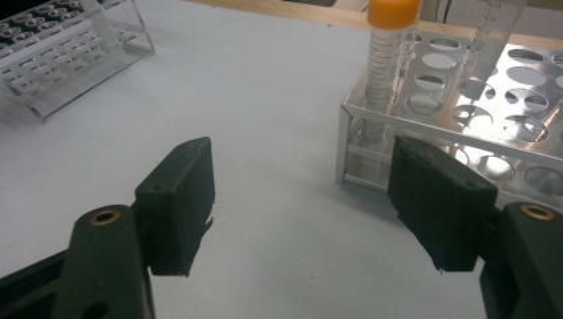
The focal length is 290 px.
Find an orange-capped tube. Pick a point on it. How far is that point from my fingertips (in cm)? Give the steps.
Where the fingertips would meet: pixel (304, 176), depth: about 11.2 cm
Orange-capped tube: pixel (392, 13), depth: about 11.9 cm
Forward = object depth - fingertip depth = 11.9 - 11.2 = 0.7 cm
Right of the fingertips: about 3.7 cm
Down from the fingertips: about -6.7 cm
Total distance = sqrt(forward^2 + right^2 + down^2) = sqrt(0.7^2 + 3.7^2 + (-6.7)^2) = 7.7 cm
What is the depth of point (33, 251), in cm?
19.6
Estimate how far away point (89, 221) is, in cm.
6.6
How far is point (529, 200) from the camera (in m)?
0.144
